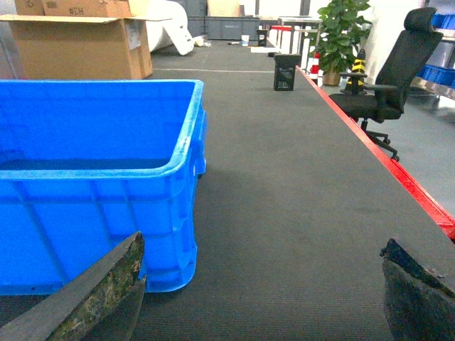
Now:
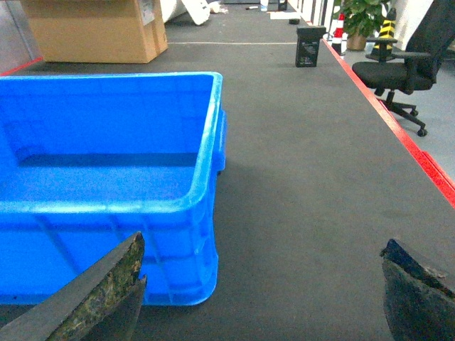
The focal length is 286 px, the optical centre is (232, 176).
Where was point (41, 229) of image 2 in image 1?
[19, 201]
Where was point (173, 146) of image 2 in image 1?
[155, 152]
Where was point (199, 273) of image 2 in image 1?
[177, 255]
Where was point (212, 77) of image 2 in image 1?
[193, 83]
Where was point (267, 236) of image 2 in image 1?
[246, 231]
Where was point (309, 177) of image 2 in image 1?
[286, 181]
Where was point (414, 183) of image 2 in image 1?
[384, 185]
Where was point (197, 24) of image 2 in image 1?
[182, 54]
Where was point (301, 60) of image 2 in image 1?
[278, 84]
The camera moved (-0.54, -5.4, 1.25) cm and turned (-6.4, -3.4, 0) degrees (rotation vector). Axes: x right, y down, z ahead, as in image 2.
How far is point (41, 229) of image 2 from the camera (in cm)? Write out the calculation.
Match in image 1: (19, 201)
Lens distortion: small
Corrected for the turn = (19, 201) rotated by (6.4, 3.4, 0) degrees = (45, 169)
Parallax in y = 169 - 229 = -60 px
Pixels from centre = 169 - 176 = -7 px
Depth = (focal length * move down - pixels from centre * move ahead) / parallax = (286 * (-5.4) - (-7) * 1.25) / (-60) = (-1544.4 - (-8.75)) / (-60) = -1535.65 / (-60) = 25.6 cm
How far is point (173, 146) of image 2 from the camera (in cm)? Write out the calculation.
Match in image 1: (155, 152)
Lens distortion: small
Corrected for the turn = (155, 152) rotated by (6.4, 3.4, 0) degrees = (172, 120)
Parallax in y = 120 - 146 = -26 px
Pixels from centre = 120 - 176 = -56 px
Depth = (focal length * move down - pixels from centre * move ahead) / parallax = (286 * (-5.4) - (-56) * 1.25) / (-26) = (-1544.4 - (-70)) / (-26) = -1474.4 / (-26) = 56.7 cm
